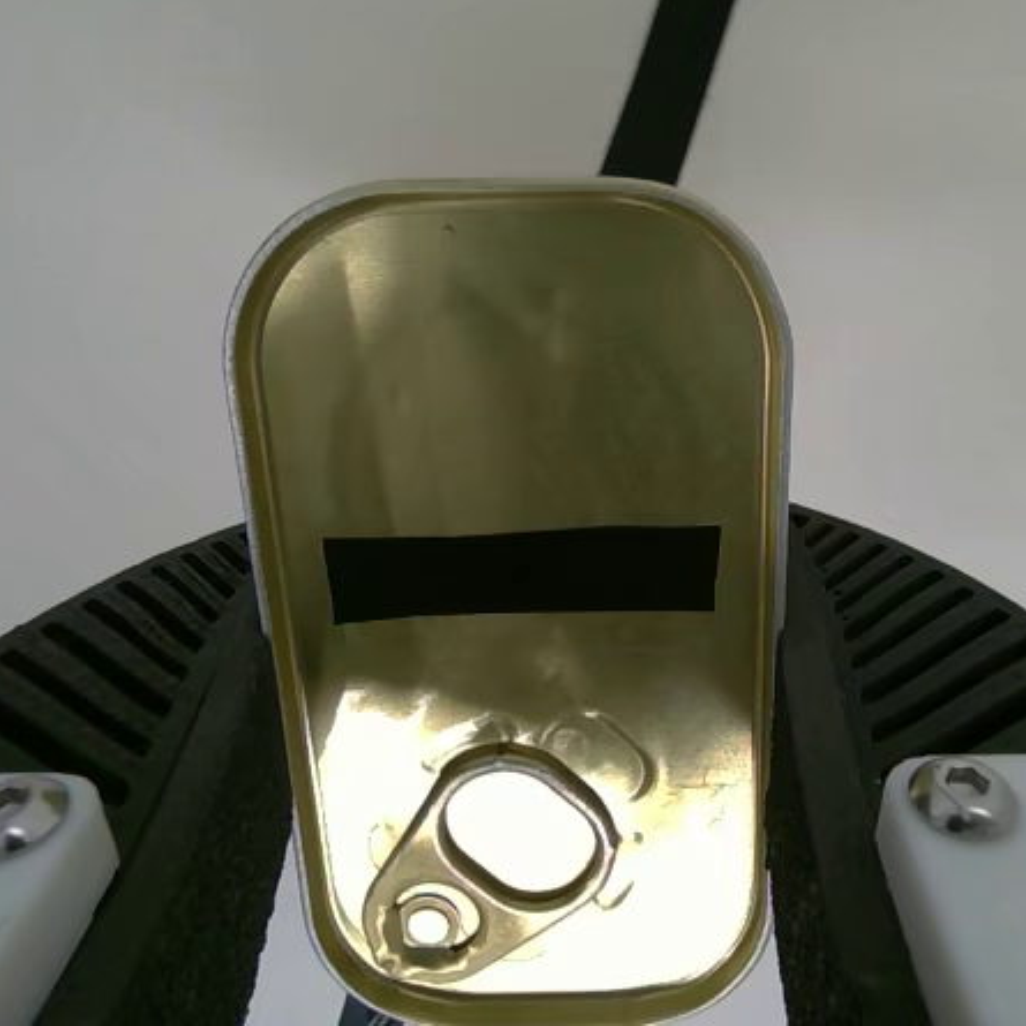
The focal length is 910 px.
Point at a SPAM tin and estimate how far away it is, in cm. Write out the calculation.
Pixel: (513, 427)
Edges: (259, 602), (782, 602)
Size in pixels = 782 − 259 = 523 px
Actual size ≈ 5.4 cm
Distance = focal length × actual size ÷ size in pixels = 910 × 5.4 ÷ 523 = 9.4 cm
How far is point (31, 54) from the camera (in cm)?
22.2
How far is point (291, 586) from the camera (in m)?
0.092
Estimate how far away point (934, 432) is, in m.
0.241
